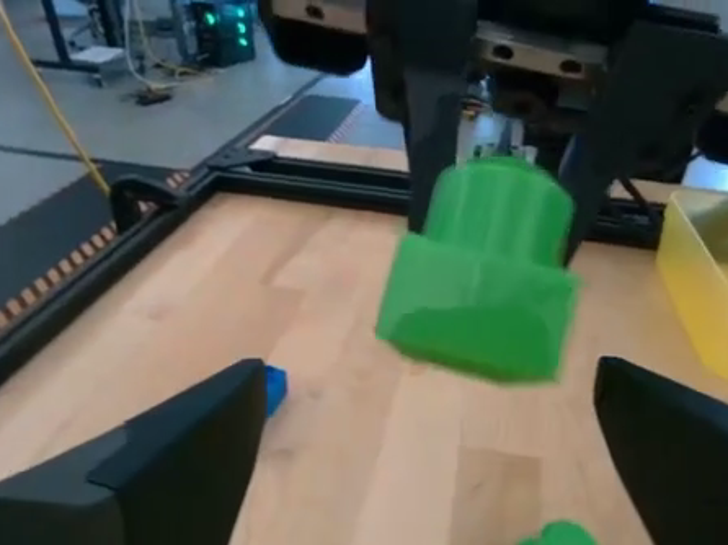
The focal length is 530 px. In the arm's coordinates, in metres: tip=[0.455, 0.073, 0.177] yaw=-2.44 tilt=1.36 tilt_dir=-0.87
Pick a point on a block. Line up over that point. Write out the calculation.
Block: at (482, 291)
Where the gripper would land: (428, 390)
Error right in the image ≈ 0.006 m
Error up in the image ≈ -0.005 m (as if seen from straight overhead; perspective puts the point's pixel above the landing spot)
Image right, in the arm's axes = (cos(yaw), sin(yaw)) = (cos(-2.44), sin(-2.44)) = (-0.764, -0.645)
Image up, in the arm's axes = (-sin(yaw), cos(yaw)) = (0.645, -0.764)
Move = error right × image right + error up × image up = 0.006 × (-0.764, -0.645) + (-0.005) × (0.645, -0.764) = (-0.008, 0.000) m
New position = tip + move = (0.455, 0.073) + (-0.008, 0.000) = (0.447, 0.073) m
Distance to move = √((-0.008)² + 0.000²) = 0.008 m
Lined up to begin with (within 0.02 m)? 0.008 < 0.02, so yes
